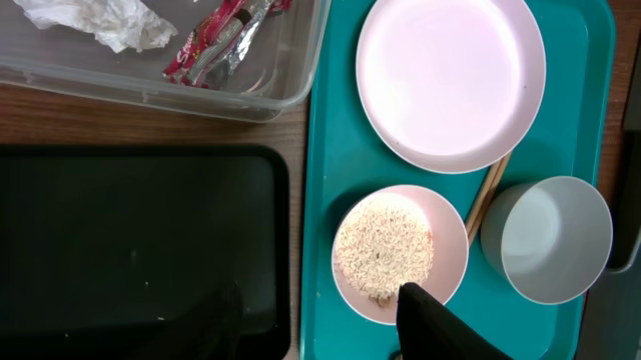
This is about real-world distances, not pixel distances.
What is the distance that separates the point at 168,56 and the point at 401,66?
204 mm

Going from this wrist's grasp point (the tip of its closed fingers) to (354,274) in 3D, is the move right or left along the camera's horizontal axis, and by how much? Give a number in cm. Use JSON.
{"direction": "right", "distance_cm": 3.0}

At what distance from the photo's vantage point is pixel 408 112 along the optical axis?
308 mm

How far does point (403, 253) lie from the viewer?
30.4 cm

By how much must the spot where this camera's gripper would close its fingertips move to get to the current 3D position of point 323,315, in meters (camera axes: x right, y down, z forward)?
(0.002, 0.096, 0.217)

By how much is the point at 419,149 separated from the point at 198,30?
217 mm

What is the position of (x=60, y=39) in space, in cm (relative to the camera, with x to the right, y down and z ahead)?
(-20.7, -11.2, 25.4)

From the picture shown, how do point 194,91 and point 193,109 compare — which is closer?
point 194,91

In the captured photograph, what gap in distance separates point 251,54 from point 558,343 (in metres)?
0.442

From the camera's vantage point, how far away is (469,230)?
0.326 m

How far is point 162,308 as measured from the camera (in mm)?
286

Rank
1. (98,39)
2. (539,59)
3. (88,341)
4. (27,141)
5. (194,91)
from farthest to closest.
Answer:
(539,59) > (88,341) > (27,141) > (98,39) > (194,91)

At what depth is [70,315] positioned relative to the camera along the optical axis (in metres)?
0.274

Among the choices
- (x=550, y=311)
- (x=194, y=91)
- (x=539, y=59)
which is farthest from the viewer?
(x=550, y=311)

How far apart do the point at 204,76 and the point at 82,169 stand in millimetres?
133

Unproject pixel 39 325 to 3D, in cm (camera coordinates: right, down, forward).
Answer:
(-23.7, 12.1, 27.0)

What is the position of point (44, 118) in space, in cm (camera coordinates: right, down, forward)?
(-22.2, -5.0, 25.8)

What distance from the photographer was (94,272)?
0.273 m

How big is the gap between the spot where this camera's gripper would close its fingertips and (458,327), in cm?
4.1

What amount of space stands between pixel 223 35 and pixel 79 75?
94 millimetres

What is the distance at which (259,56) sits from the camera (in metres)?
0.282

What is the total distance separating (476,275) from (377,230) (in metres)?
0.127

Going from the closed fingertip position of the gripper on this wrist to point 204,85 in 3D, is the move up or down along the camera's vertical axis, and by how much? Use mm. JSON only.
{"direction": "up", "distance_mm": 106}

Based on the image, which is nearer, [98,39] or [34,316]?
[98,39]

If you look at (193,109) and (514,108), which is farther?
(514,108)

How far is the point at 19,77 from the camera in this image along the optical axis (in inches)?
9.93

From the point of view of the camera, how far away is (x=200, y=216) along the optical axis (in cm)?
28.5
